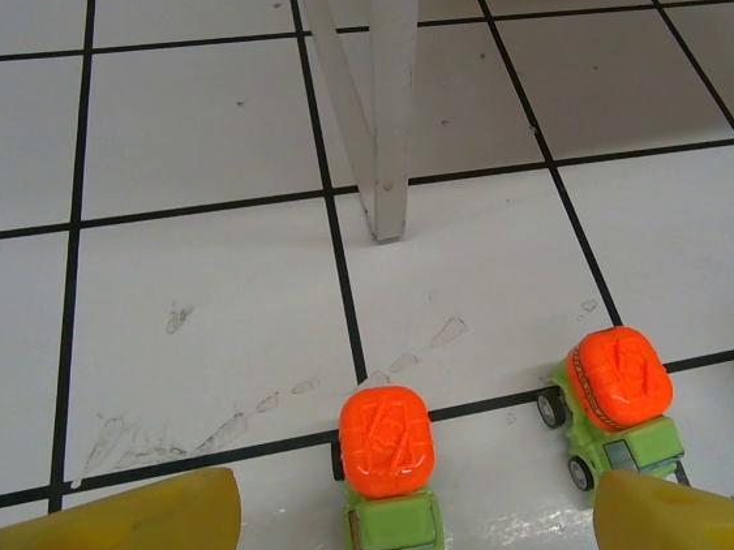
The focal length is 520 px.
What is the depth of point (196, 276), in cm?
19.4
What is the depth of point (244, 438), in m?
0.170
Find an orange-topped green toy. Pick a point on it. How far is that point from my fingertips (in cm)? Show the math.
Where the fingertips would meet: at (417, 494), depth ≈ 9.4 cm
Orange-topped green toy: at (393, 524), depth ≈ 13.5 cm
Forward = object depth - fingertip depth = 13.5 - 9.4 = 4.1 cm
Right of the fingertips ≈ -0.6 cm
Down from the fingertips ≈ 2.3 cm
Distance = √(forward² + right² + down²) = √(4.1² + (-0.6)² + 2.3²) = 4.7 cm
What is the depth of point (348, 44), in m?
0.256
